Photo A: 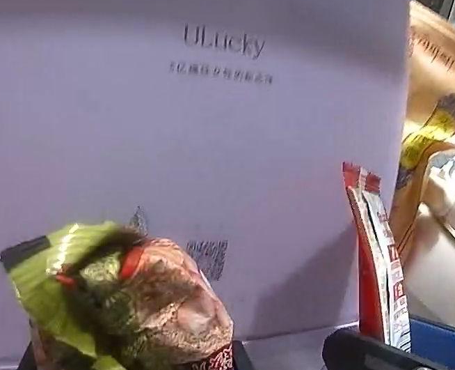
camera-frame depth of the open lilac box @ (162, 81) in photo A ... 15 cm
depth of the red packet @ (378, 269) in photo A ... 15 cm
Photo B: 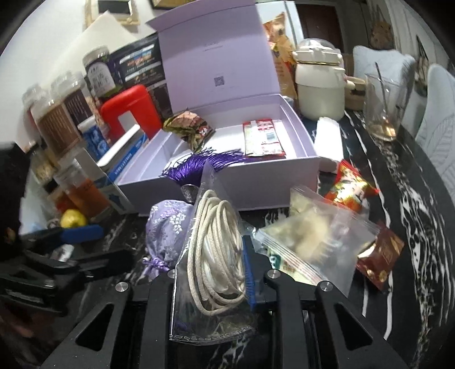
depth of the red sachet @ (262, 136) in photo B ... 26 cm
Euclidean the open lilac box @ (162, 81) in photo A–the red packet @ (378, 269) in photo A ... 10 cm
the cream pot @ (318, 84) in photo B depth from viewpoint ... 22 cm
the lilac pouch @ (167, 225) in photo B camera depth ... 14 cm
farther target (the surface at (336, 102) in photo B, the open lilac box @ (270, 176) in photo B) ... the surface at (336, 102) in photo B
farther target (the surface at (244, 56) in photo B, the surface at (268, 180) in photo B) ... the surface at (244, 56) in photo B
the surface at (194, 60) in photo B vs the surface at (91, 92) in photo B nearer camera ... the surface at (91, 92) in photo B
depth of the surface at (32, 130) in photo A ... 13 cm
